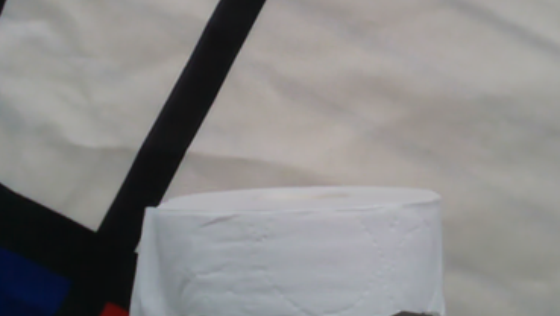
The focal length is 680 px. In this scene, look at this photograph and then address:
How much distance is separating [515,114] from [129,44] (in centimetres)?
20.0

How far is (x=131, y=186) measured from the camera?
35.2 cm

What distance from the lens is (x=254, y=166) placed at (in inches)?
13.78

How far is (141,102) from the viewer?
0.353 metres

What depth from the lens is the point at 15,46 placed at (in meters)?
0.356

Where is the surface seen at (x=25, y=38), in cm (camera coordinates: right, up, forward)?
(-13.0, 6.1, 35.6)

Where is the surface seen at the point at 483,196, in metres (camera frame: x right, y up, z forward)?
(0.103, -0.020, 0.344)

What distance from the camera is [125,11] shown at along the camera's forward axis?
0.354 metres

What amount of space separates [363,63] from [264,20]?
2.18 inches

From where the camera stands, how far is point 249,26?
351 millimetres

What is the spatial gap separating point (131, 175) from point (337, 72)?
11.7cm

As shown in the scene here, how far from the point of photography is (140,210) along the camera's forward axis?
0.352 metres

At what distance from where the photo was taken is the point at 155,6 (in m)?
0.354

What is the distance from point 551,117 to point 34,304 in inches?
10.89

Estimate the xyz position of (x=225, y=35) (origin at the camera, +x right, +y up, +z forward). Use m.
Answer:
(-0.028, 0.063, 0.352)

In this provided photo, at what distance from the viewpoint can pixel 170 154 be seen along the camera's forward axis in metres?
0.352

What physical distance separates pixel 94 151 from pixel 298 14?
0.125 m

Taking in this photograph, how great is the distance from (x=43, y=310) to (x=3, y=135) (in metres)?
0.090
